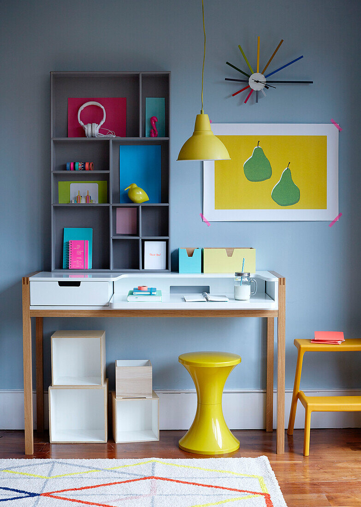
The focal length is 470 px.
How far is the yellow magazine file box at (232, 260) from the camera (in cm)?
292.6
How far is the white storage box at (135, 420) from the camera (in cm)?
290.2
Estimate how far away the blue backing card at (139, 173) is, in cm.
304.3
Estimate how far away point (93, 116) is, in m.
3.03
